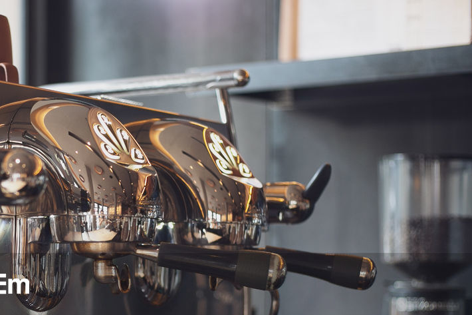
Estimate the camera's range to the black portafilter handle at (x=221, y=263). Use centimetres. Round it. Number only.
116
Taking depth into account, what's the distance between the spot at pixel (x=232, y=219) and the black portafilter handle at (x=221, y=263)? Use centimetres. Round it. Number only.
14
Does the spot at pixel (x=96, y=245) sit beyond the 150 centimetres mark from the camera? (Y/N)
N
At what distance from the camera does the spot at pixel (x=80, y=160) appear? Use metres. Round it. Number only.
1.15
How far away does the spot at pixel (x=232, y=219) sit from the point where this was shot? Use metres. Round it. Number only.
1.30
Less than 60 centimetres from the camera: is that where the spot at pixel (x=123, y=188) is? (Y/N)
N
